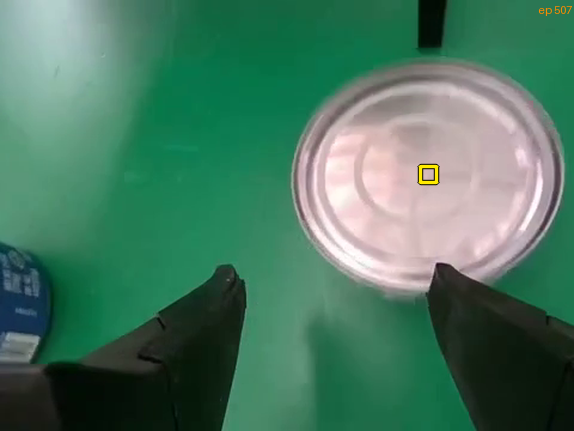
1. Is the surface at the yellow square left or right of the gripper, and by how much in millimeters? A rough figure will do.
right 34 mm
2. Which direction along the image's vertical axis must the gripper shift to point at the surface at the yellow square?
up
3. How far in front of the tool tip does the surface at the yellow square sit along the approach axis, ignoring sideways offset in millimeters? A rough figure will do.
34 mm
